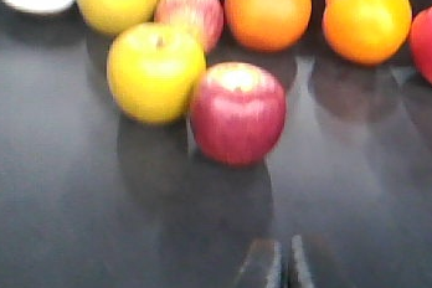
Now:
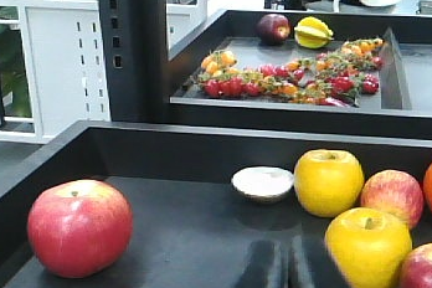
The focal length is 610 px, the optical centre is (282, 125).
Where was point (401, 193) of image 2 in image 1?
[199, 9]
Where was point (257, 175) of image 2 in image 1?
out of view
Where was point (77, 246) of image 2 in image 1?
out of view
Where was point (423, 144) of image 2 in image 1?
out of view
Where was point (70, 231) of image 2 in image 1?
out of view
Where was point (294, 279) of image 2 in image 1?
on the gripper
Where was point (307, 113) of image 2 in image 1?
out of view
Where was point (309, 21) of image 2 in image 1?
out of view
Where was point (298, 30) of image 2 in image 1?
out of view
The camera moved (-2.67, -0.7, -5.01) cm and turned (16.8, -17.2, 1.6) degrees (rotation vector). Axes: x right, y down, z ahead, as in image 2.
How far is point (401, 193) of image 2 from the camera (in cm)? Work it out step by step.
Same point in image 1: (199, 9)
Lens distortion: small
With the camera's turn undone = (199, 9) rotated by (-16.8, 17.2, -1.6) degrees = (384, 190)
Parallax in x = 384 - 401 = -17 px
Pixels from centre = 384 - 282 = 102 px
Depth = (focal length · move right - pixels from centre · move ahead) / parallax = (610 · (-2.67) - 102 · (-5.01)) / (-17) = (-1628.7 - (-511.02)) / (-17) = -1117.68 / (-17) = 65.7 cm
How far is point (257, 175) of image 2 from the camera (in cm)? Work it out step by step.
Same point in image 1: out of view, so can't triangulate
Estimated depth ≈ 75.6 cm
